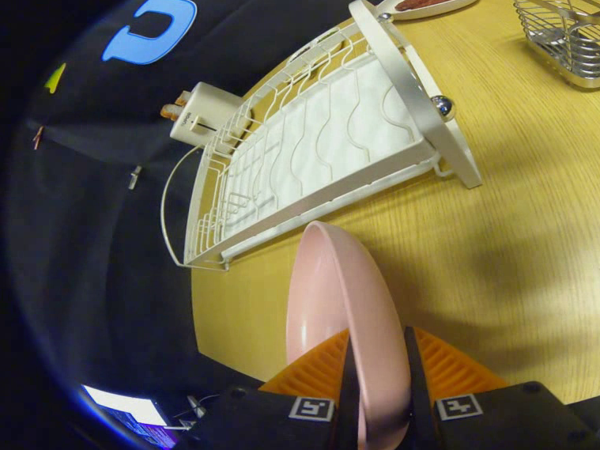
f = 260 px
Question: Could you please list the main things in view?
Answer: Pink bowl, white rack, wire basket, wooden table, gripper

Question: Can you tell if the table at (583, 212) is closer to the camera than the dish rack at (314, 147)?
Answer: Yes

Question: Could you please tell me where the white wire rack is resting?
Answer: The white wire rack is on the wooden table.

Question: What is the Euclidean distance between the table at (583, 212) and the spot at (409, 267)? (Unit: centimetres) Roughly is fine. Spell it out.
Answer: Thirteen centimetres

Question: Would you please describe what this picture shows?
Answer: A gripper with orange fingers holds a pink bowl near a white dish rack on a light wooden table, with a dark cloth backdrop beyond.

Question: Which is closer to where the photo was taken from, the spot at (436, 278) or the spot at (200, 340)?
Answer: The spot at (436, 278)

